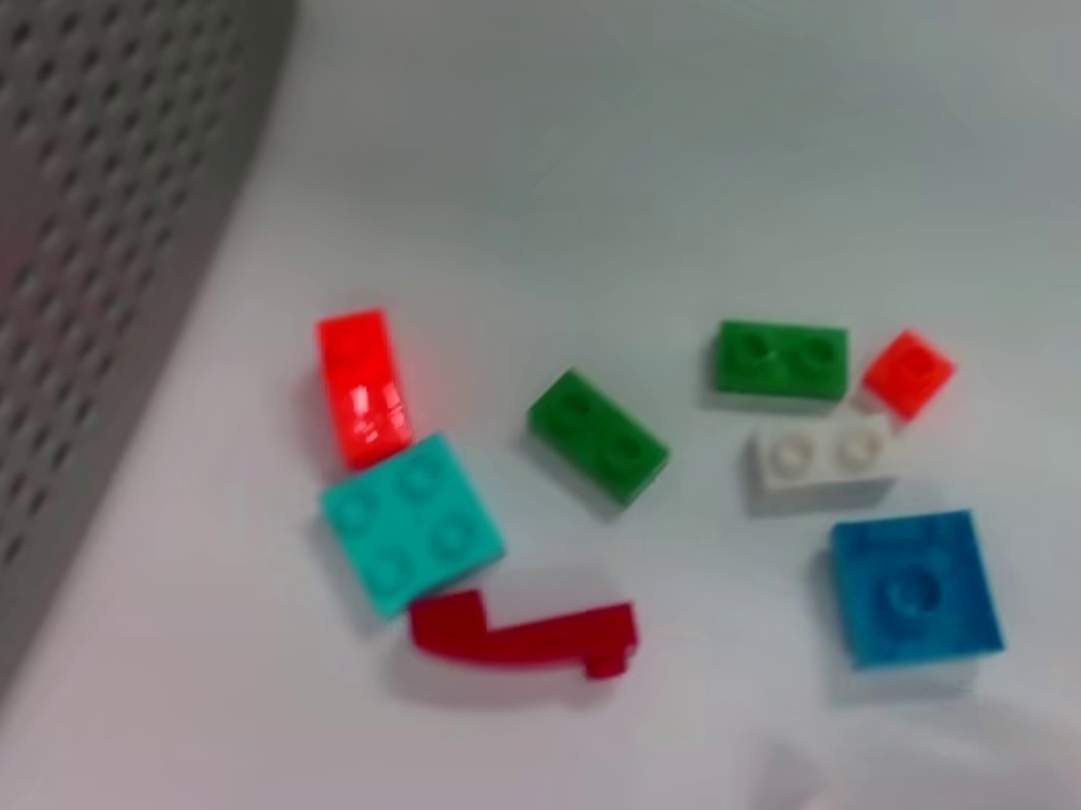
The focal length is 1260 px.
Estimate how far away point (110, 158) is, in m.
0.241
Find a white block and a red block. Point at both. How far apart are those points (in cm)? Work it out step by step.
White block: pixel (802, 456), depth ~ 28.7 cm
Red block: pixel (369, 415), depth ~ 28.4 cm
Difference across the image ~ 9.8 cm
Depth difference = 28.7 - 28.4 = 0.3 cm
Distance = sqrt(difference across the image**2 + depth difference**2) = sqrt(9.8**2 + 0.3**2) = 9.8 cm
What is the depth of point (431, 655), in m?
0.265
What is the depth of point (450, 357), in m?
0.304
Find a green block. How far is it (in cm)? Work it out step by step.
Location: (585, 427)
Edges: (545, 394), (648, 480)
Apparent size = sqrt((648 - 545)**2 + (480 - 394)**2) = 134 px
True size ~ 3.1 cm
Depth = focal length * true size / apparent size = 1260 * 3.1 / 134 = 29.1 cm
